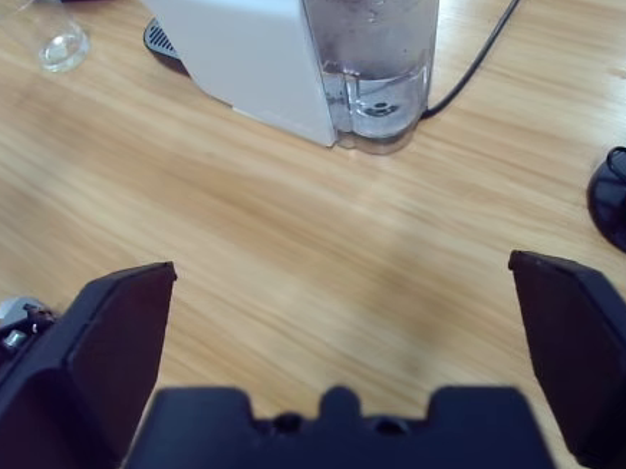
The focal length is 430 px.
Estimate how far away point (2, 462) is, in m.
0.061
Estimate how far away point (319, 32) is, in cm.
29.8
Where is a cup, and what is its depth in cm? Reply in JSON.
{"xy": [25, 5], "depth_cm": 44.8}
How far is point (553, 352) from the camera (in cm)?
9.5
